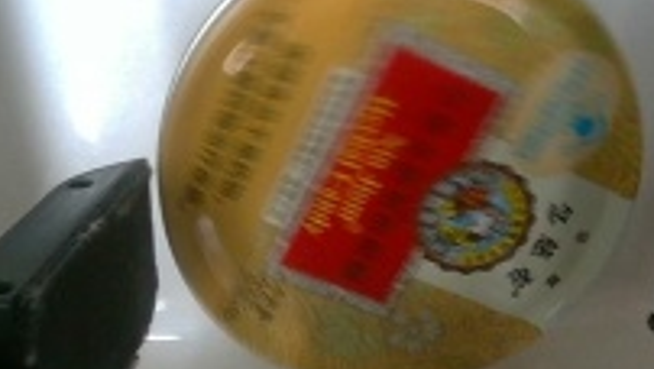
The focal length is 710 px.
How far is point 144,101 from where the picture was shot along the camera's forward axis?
0.419ft

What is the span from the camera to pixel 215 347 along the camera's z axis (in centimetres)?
15.3

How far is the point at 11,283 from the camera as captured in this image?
69 mm

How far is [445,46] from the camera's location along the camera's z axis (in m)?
0.081

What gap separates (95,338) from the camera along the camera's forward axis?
3.16 inches

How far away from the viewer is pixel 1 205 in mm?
135

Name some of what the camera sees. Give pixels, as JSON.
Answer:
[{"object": "round gold tin", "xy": [399, 153]}]

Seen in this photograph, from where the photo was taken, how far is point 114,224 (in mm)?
85
